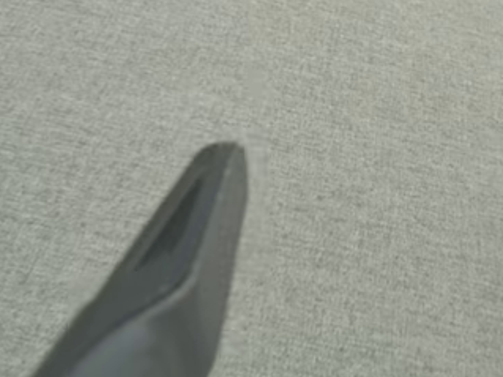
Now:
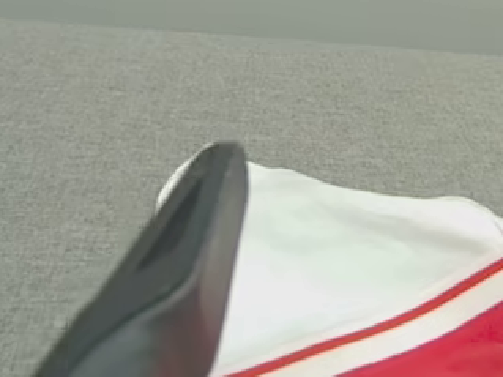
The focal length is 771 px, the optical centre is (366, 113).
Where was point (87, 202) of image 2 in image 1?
[217, 73]
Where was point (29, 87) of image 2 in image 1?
out of view
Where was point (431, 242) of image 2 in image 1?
out of view
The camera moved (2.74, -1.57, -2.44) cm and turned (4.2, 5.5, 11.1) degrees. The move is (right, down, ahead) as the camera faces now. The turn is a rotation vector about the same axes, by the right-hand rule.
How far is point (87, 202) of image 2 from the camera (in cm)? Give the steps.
In image 1: (217, 73)
Lens distortion: small
Corrected for the turn = (217, 73) rotated by (-4.2, -5.5, -11.1) degrees = (139, 166)
Disparity in x = 139 − 87 = 52 px
Pixels from centre = 139 − 366 = -227 px
Depth = (focal length × move right − pixels from centre × move ahead) / disparity = (771 × 2.74 − (-227) × (-2.44)) / 52 = (2112.54 − 553.88) / 52 = 1558.66 / 52 = 30.0 cm
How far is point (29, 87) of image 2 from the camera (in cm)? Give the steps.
In image 1: out of view, so can't triangulate
Depth by eye ≈ 36.3 cm
